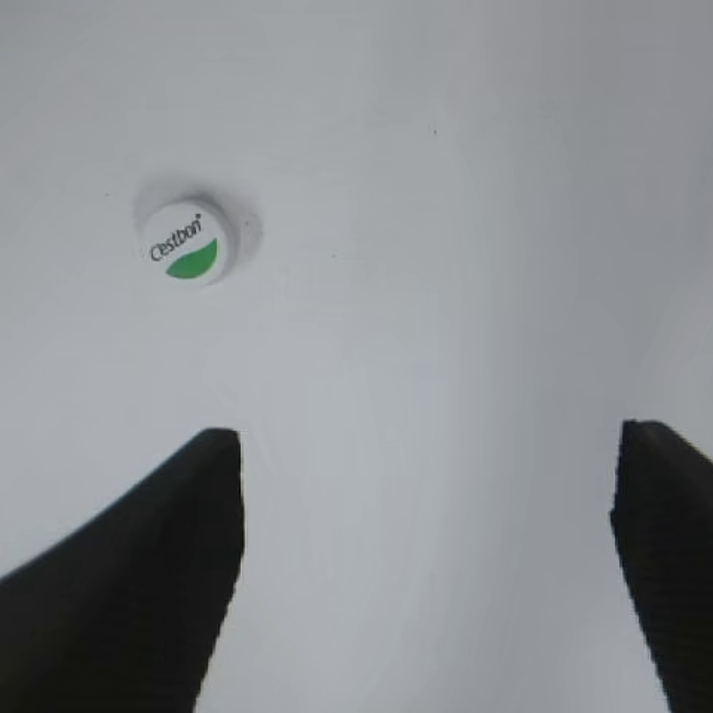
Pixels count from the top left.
Within 40 millimeters, is the end effector aimed at the cap located at [190, 245]?
1) No 2) Yes
Answer:
1) No
How far does the cap located at [190, 245] lie from the point of view of this shot?
1) 488 millimeters 2) 242 millimeters
Answer:
2) 242 millimeters
